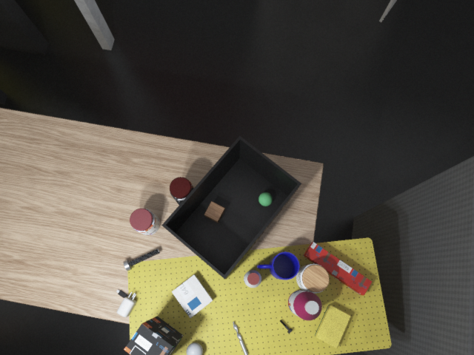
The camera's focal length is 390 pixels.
1. Distance from the bolt at (139, 259) to the mug at (283, 266)?
[a] 257 millimeters [b] 166 millimeters [c] 397 millimeters
[c]
2. i need the depth for the mug at (283, 266)
[a] 609 millimeters [b] 1090 millimeters [c] 340 millimeters
[b]
3. Give me the range from the camera to the sponge at (332, 326).
[a] 1029 millimeters [b] 582 millimeters
[a]
4. Depth to the bolt at (139, 259), please.
[a] 1978 millimeters [b] 1076 millimeters
[b]
5. From the camera, how far is pixel (229, 225)?
[a] 1120 millimeters [b] 2056 millimeters
[a]
